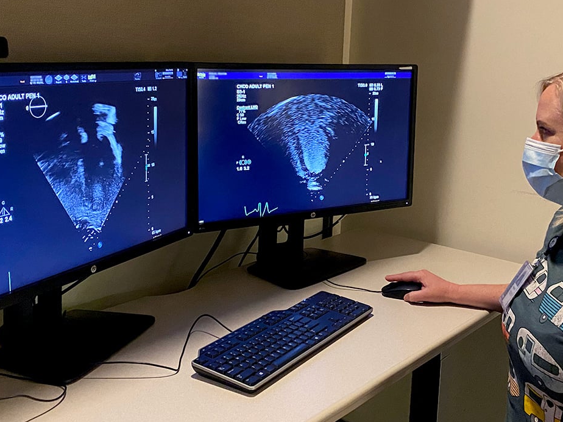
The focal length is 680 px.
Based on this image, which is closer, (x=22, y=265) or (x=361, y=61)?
(x=22, y=265)

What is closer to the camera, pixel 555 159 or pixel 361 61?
pixel 555 159

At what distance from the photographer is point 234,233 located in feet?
6.33

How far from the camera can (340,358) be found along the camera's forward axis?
1311 millimetres

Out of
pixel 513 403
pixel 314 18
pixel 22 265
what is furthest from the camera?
pixel 314 18

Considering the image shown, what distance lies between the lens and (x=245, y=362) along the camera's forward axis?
123 centimetres

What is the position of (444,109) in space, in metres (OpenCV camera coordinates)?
(0.50, -0.31, 2.06)

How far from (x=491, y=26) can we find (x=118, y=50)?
3.47ft

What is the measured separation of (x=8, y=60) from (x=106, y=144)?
0.85 feet

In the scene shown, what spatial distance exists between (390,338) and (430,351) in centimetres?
9

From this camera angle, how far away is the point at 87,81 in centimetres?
123

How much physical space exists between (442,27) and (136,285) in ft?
3.84

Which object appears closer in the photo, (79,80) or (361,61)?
(79,80)

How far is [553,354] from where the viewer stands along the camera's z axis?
120 cm

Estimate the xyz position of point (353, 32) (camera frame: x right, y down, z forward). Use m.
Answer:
(0.24, -0.59, 2.24)

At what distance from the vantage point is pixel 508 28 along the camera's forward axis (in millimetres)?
1893

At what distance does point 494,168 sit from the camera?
198 centimetres

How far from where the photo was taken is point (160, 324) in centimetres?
146

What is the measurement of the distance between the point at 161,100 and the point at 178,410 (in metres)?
0.63

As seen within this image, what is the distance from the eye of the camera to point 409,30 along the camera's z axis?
6.89ft

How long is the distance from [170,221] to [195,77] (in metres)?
0.32

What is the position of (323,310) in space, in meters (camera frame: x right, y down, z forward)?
(0.09, 0.22, 1.47)

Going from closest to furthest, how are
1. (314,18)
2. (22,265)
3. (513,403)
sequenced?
1. (22,265)
2. (513,403)
3. (314,18)
